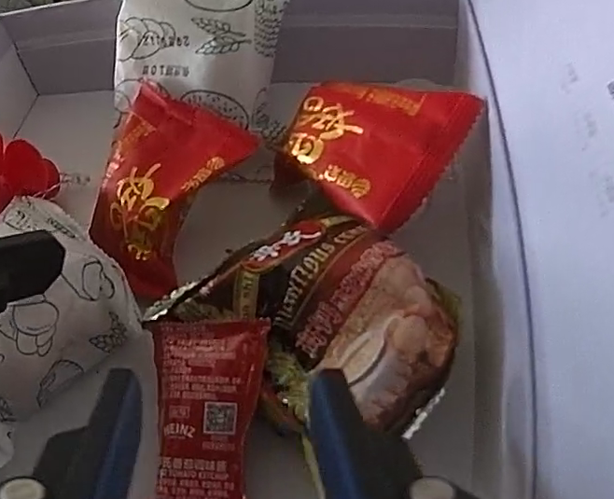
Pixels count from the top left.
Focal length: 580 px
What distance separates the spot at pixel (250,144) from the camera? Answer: 19.5 centimetres.
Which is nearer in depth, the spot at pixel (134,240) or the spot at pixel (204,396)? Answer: The spot at pixel (204,396).
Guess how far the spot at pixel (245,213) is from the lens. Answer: 22.0 centimetres.
